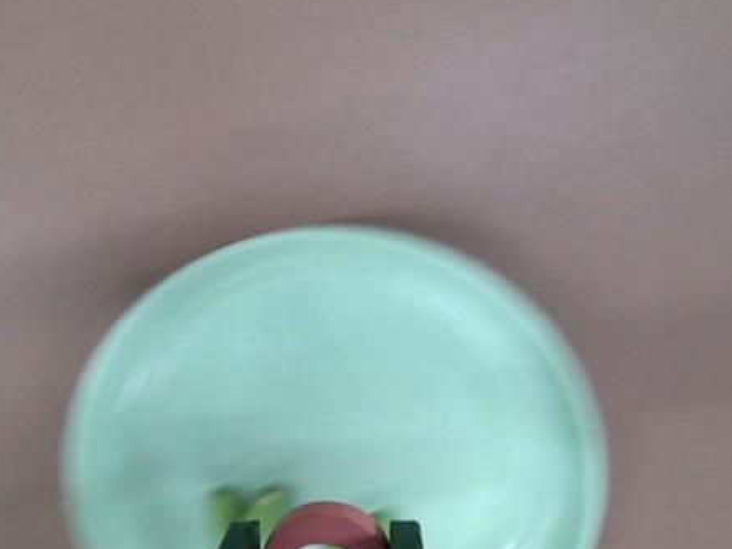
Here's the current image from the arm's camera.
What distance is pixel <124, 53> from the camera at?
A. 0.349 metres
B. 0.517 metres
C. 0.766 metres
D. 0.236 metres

D.

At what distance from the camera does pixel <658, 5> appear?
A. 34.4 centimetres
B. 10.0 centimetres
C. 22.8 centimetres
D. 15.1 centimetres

C.

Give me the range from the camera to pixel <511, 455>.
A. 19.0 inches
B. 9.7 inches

B.

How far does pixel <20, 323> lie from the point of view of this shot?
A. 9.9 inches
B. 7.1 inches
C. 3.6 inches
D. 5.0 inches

A.

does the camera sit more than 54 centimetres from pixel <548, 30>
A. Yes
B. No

B.

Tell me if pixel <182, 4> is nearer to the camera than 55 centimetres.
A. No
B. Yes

B.

